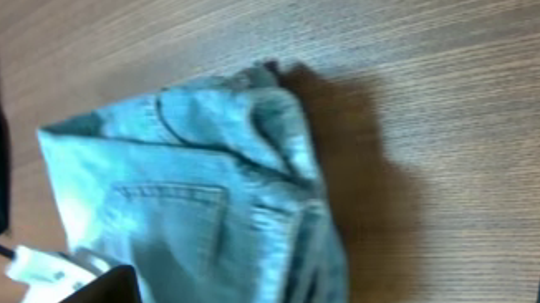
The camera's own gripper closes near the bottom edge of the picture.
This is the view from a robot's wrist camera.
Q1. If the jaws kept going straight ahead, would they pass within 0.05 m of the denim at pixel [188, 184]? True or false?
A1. False.

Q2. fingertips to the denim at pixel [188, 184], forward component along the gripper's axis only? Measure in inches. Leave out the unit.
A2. 7.1

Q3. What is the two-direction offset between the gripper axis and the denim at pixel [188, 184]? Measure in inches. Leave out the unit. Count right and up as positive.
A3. [-3.6, -3.9]

